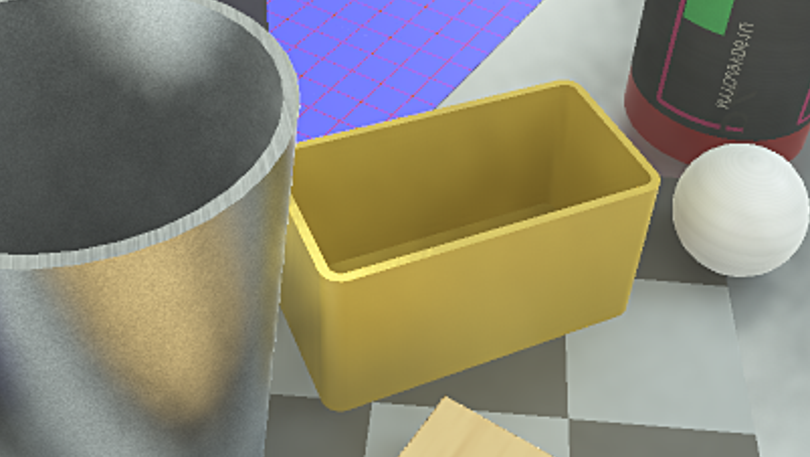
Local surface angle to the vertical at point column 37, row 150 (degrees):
6 deg
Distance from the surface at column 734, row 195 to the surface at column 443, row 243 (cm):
8.7 centimetres
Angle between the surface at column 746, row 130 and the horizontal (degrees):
90 deg
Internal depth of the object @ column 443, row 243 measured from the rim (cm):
4.8 centimetres
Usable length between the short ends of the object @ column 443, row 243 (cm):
9.0 centimetres
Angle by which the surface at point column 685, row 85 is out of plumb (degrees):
0 deg
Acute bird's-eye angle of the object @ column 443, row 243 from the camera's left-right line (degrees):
23 deg
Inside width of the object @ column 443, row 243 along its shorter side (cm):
4.5 centimetres
